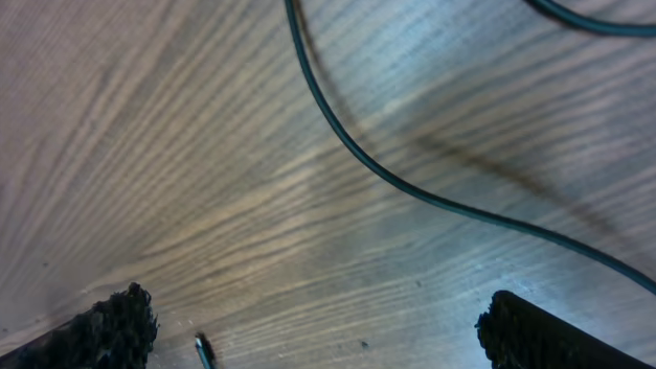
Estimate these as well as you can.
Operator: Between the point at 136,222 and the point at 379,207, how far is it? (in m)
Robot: The distance separating the point at 379,207 and the point at 136,222 is roughly 0.188 meters.
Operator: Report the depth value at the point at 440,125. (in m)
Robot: The point at 440,125 lies at roughly 0.169 meters from the camera.
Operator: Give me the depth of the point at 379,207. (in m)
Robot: Relative to the camera, the point at 379,207 sits at a depth of 0.192 meters.
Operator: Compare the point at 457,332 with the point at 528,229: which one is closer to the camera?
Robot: The nearer to the camera, of the point at 457,332 and the point at 528,229, is the point at 528,229.
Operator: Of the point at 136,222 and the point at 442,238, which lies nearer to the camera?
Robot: Between the point at 442,238 and the point at 136,222, the nearer to the camera turns out to be the point at 442,238.
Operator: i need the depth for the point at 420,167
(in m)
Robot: Seen from the camera, the point at 420,167 lies at a depth of 0.179 meters.
